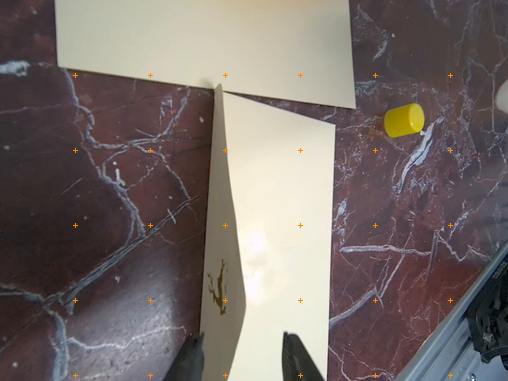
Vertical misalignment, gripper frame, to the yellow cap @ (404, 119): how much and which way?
up: 2.6 cm
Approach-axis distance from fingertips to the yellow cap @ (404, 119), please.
19.1 cm
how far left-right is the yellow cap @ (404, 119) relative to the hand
right: 14.9 cm
